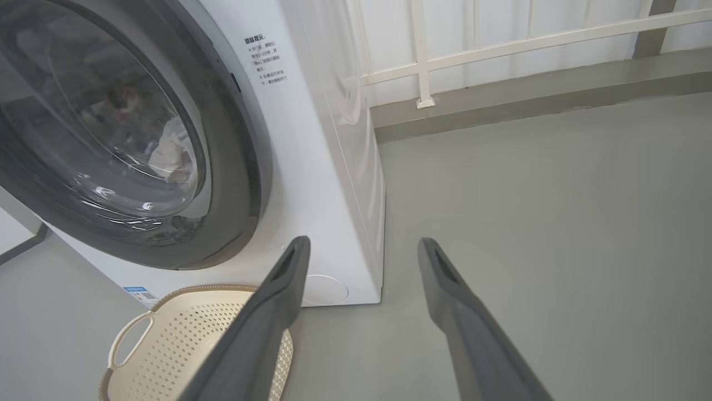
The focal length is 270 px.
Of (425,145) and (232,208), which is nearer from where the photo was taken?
(232,208)

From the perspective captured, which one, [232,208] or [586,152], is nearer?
[232,208]

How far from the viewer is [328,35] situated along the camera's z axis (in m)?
0.379

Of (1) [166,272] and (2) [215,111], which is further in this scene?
(1) [166,272]

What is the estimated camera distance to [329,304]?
52.0 cm

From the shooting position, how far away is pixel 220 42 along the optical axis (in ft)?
0.833

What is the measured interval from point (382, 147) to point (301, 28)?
784mm

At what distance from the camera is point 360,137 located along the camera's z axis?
51.0 cm

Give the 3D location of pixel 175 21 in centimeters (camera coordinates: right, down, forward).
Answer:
(-15.4, -15.1, 22.1)

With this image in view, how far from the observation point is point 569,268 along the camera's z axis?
48.1 cm

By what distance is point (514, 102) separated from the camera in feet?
3.076

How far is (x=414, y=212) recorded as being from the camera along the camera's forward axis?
0.715m

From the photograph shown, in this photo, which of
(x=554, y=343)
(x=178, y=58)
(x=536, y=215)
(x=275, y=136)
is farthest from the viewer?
(x=536, y=215)

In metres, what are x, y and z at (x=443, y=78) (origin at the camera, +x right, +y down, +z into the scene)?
(0.355, -0.500, 1.107)

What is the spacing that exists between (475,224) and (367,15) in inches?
31.62

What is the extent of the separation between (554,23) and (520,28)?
0.364 ft

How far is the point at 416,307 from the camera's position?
1.641 ft

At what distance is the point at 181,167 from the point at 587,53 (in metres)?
1.407

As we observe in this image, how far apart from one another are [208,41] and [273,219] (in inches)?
9.23

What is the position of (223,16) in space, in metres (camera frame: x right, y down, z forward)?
(-0.126, -0.173, 0.249)

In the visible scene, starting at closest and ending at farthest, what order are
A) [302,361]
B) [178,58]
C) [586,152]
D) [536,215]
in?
[178,58] < [302,361] < [536,215] < [586,152]

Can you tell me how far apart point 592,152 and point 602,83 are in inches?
14.18

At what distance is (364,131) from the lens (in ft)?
1.817
